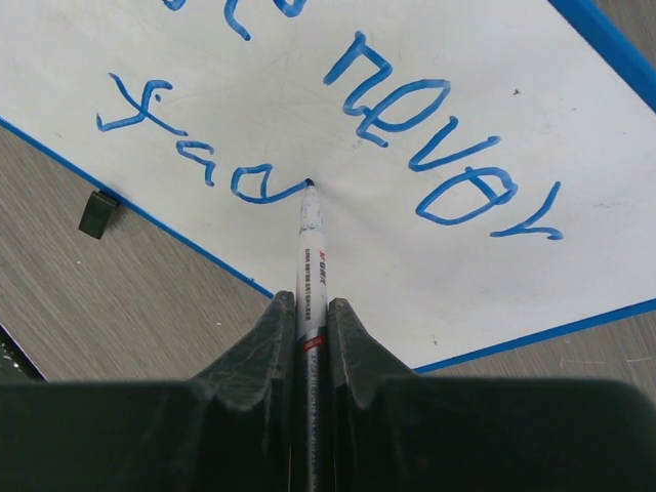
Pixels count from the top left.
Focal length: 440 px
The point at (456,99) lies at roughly 5.6 inches from the camera.
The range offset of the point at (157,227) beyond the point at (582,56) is 6.0 inches.
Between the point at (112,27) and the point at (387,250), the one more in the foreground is the point at (112,27).
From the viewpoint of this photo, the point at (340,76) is 5.8 inches away.
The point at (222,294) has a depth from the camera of 11.4 inches.
